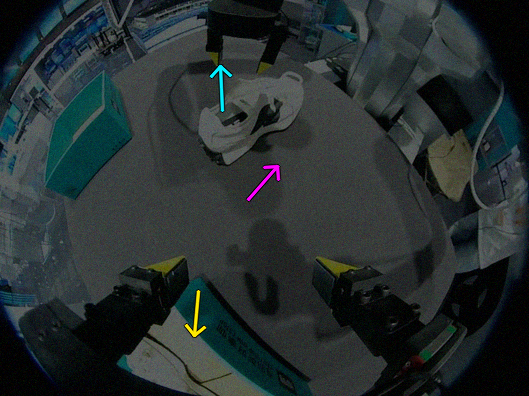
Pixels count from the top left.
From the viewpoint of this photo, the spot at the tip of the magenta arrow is 35.7 cm away.
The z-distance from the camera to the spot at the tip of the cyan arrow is 46.0 cm.
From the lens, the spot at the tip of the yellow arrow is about 14.5 cm away.
